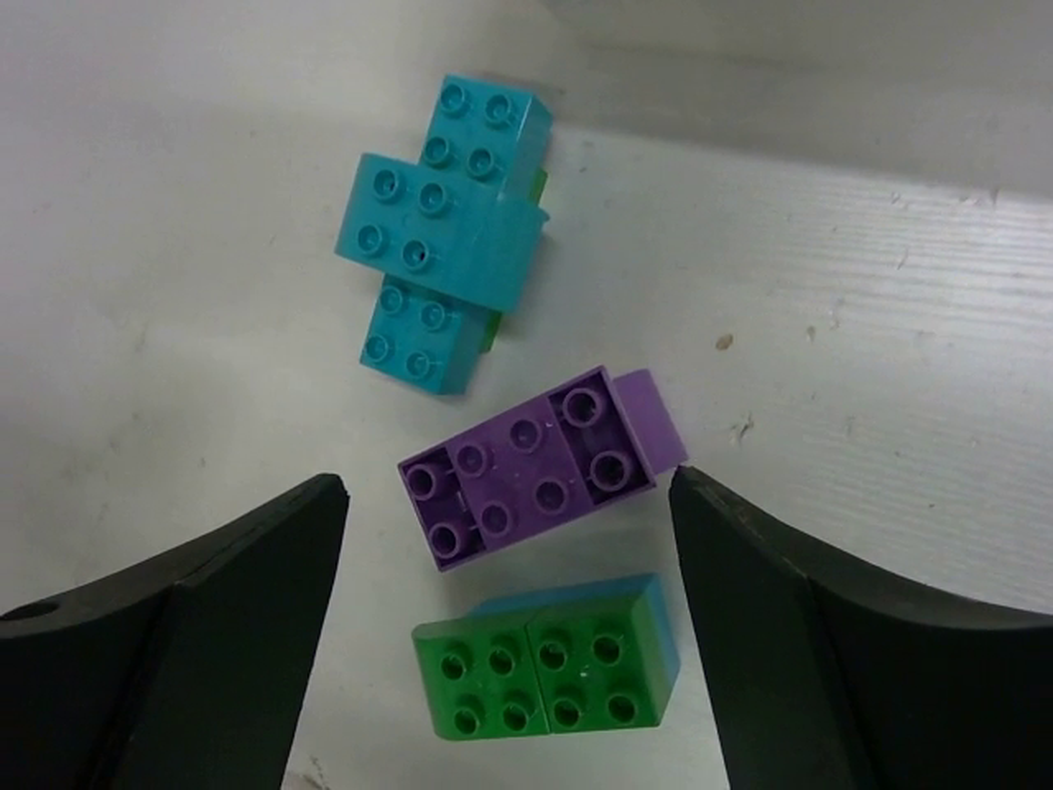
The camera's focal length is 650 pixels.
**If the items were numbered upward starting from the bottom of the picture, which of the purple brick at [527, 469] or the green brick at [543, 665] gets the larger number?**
the purple brick

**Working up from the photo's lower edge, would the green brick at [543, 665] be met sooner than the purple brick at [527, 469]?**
yes

